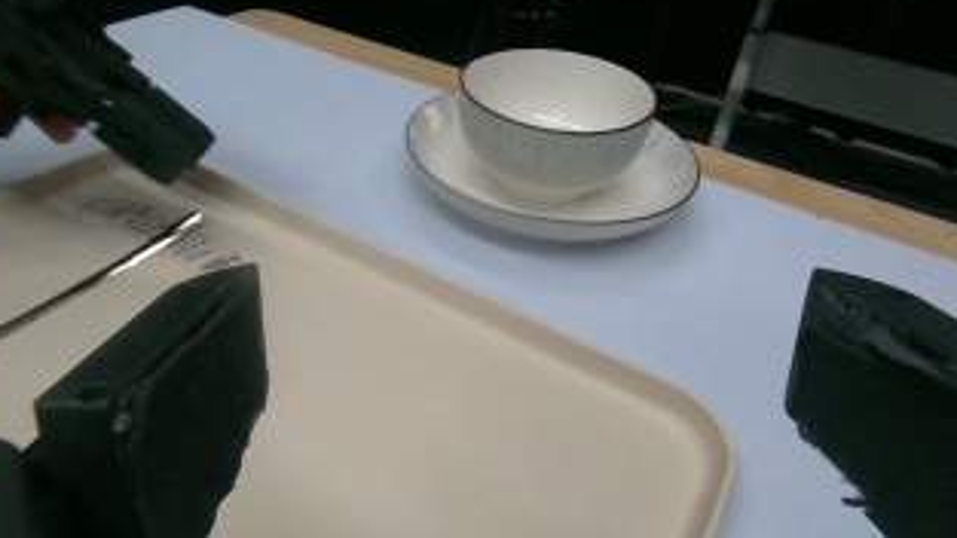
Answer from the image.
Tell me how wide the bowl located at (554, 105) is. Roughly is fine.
Approximately 4 inches
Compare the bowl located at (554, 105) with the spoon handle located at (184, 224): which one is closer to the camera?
The spoon handle
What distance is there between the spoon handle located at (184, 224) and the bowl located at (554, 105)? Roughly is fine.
Approximately 9 inches
